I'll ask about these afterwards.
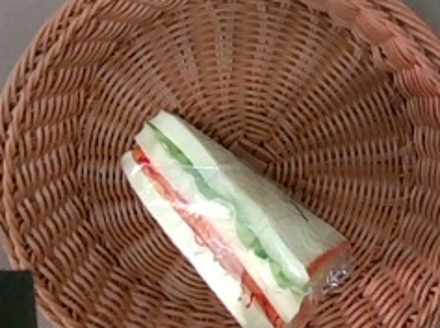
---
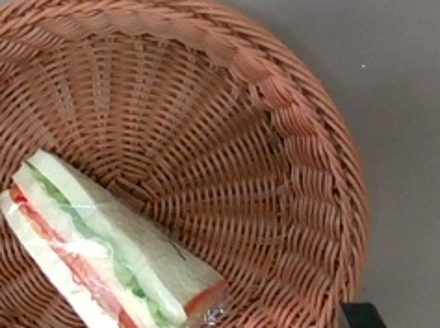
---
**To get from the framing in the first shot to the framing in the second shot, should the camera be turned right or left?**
right

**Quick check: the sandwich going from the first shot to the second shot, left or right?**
left

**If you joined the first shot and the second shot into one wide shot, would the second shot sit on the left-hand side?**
no

